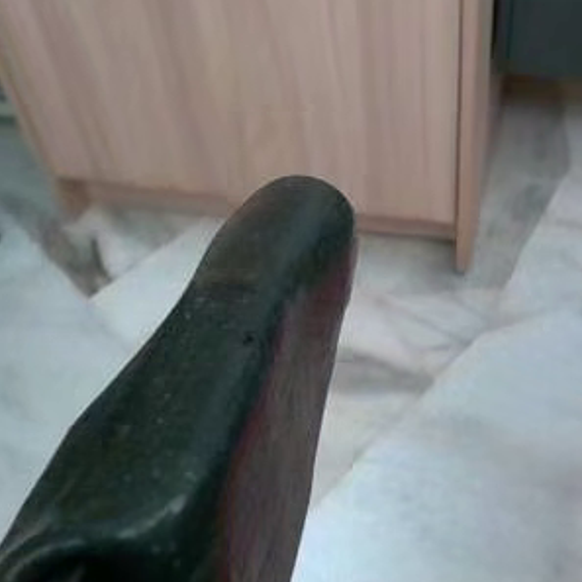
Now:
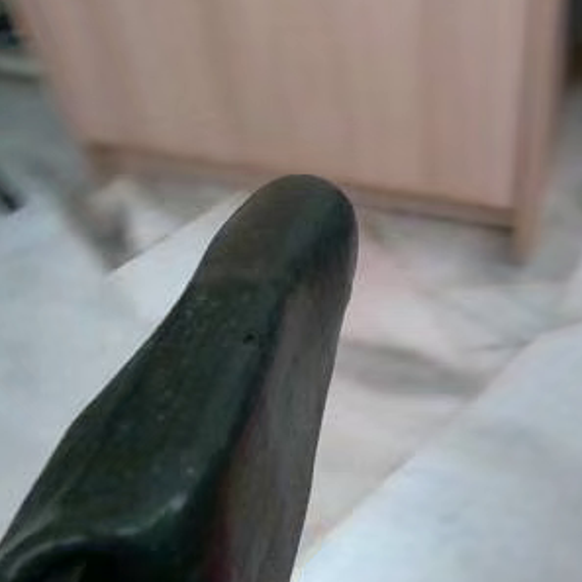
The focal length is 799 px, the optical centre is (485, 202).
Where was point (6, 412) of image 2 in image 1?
[1, 429]
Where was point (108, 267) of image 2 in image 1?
[87, 293]
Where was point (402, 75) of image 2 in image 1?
[349, 112]
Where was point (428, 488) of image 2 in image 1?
[386, 474]
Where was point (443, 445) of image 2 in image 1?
[398, 436]
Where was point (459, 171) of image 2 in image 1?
[403, 193]
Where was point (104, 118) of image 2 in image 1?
[77, 157]
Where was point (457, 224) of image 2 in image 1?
[404, 239]
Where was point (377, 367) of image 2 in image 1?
[337, 371]
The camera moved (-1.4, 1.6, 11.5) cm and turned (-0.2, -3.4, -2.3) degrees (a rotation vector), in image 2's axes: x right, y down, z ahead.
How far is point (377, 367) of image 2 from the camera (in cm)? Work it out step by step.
In image 1: (337, 371)
Lens distortion: small
Without the rotation = (337, 371) rotated by (0.2, 3.4, 2.3) degrees = (379, 361)
Parallax in y = 361 - 367 = -6 px, too small to triangulate
Depth ≈ 84.0 cm
